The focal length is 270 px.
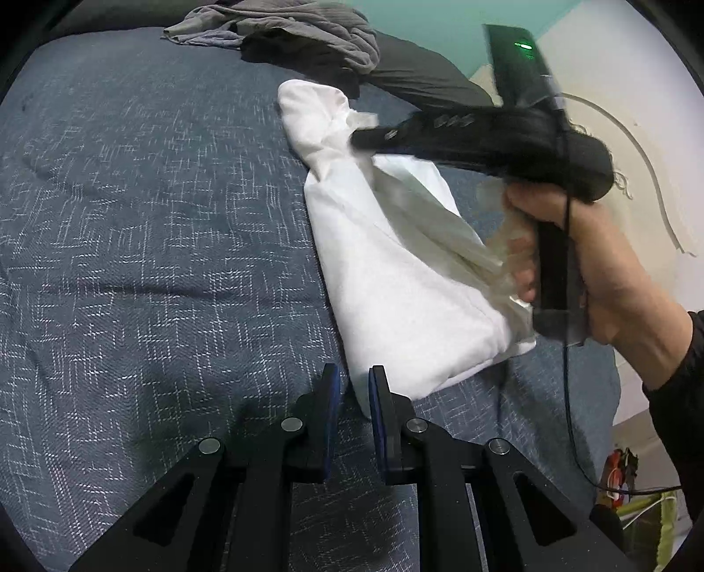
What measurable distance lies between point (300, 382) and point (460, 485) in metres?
0.093

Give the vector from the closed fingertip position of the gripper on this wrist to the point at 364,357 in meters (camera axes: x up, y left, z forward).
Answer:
(0.005, -0.006, 0.007)

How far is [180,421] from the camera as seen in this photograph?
8.9cm

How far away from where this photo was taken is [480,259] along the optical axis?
0.199 m

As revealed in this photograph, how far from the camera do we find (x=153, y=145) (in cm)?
13.0

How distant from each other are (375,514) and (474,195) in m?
0.548

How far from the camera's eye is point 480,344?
16.0cm

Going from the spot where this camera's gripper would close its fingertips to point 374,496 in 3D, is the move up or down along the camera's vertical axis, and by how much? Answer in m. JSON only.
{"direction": "down", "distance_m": 0.067}

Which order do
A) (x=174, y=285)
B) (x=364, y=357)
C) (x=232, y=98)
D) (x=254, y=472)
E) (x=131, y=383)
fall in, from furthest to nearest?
(x=232, y=98) > (x=364, y=357) > (x=174, y=285) > (x=131, y=383) > (x=254, y=472)

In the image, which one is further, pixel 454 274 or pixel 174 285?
pixel 454 274

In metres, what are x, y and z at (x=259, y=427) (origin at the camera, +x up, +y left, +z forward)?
(-0.057, 0.042, 0.108)

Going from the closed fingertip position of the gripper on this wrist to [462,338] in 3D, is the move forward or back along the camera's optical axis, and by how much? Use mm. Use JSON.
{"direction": "forward", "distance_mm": 28}

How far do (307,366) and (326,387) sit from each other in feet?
0.116

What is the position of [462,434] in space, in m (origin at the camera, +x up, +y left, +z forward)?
(-0.097, -0.079, 0.167)

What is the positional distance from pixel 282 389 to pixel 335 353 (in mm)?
38

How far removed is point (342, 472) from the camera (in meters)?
0.114

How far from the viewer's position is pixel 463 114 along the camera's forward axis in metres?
0.105

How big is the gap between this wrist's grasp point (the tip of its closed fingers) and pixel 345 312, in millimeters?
32

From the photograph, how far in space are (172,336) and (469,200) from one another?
49.0cm

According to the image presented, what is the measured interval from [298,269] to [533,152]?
145 mm

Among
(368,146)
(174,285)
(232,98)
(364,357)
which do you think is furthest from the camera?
(232,98)

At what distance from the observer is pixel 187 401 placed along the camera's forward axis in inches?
3.73

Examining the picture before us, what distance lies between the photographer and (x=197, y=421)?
0.093m

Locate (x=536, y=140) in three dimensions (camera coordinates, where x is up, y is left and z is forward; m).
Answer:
(0.077, -0.088, 0.091)

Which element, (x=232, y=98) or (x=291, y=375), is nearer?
(x=291, y=375)

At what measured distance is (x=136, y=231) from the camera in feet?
0.339

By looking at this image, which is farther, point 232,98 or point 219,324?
point 232,98
